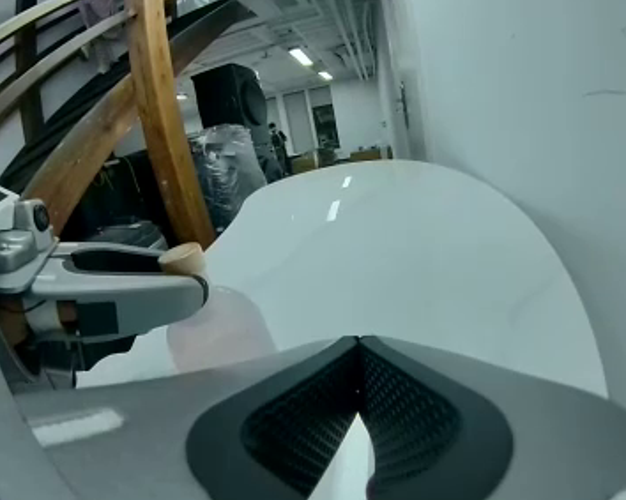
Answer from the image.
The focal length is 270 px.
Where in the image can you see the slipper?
Not visible
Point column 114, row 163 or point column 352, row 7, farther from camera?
point column 352, row 7
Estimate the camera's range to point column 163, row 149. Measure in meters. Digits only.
1.14
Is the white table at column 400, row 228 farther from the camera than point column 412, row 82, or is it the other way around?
point column 412, row 82
